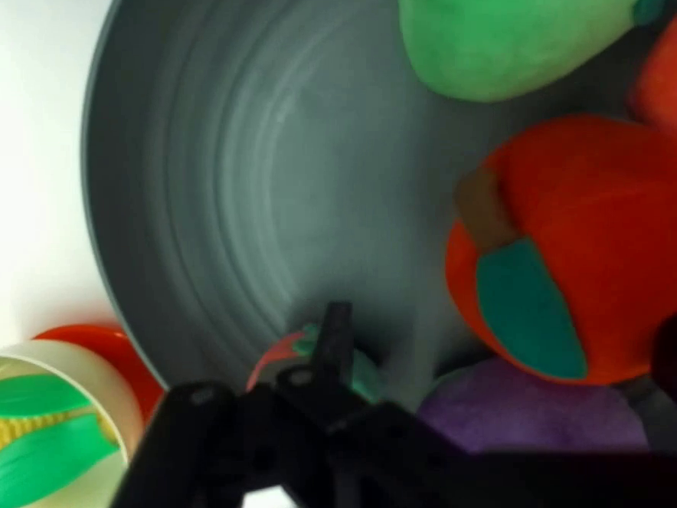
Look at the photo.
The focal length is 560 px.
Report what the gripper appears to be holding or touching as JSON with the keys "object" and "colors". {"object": "small plush toy", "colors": ["pink", "green"]}
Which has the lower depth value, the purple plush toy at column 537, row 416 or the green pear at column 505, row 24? That's the green pear.
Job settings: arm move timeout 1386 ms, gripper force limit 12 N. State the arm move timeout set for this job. The arm move timeout is 1386 ms.
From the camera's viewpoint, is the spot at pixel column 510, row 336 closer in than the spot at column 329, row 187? Yep
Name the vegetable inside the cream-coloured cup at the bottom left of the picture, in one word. Corn
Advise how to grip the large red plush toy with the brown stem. Squeeze gently around its sides
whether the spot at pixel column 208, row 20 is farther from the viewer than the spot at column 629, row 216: Yep
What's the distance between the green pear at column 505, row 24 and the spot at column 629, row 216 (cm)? Around 5.4 centimeters.
